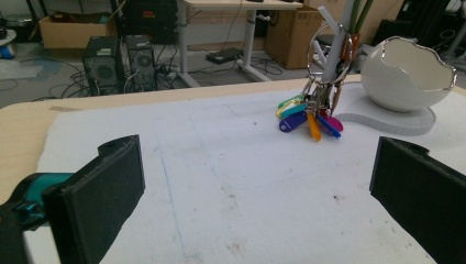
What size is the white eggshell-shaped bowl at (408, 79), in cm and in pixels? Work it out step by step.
Real size ~ 12.5 cm
Opposite edges: (372, 50), (435, 102)
Apparent size = sqrt((435 - 372)**2 + (102 - 50)**2) = 82 px
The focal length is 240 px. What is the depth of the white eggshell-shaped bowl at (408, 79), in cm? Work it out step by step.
Distance = focal length * real size / apparent size = 240 * 12.5 / 82 = 36.6 cm
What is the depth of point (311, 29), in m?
2.12
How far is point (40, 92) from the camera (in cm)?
162.7
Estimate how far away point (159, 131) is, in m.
0.33
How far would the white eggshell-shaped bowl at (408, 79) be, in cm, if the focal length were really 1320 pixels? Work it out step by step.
Distance = focal length * real size / apparent size = 1320 * 12.5 / 82 = 201.2 cm
